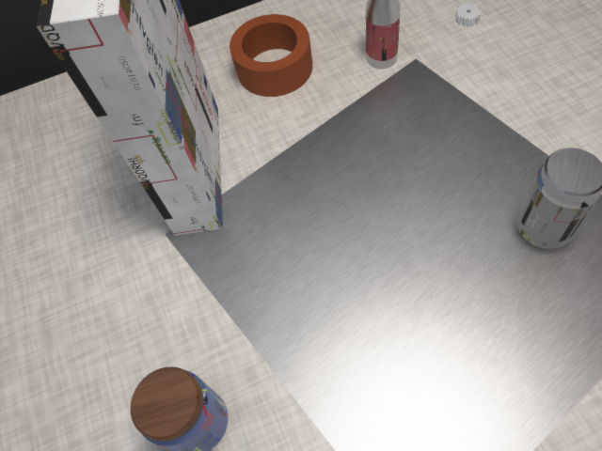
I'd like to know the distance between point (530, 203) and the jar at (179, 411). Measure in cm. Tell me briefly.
That's roughly 39.7 centimeters.
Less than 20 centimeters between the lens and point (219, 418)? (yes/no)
no
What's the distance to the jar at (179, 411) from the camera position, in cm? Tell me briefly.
Roughly 45.6 centimeters from the viewpoint.
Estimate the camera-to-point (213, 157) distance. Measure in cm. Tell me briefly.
The depth is 66.5 centimeters.
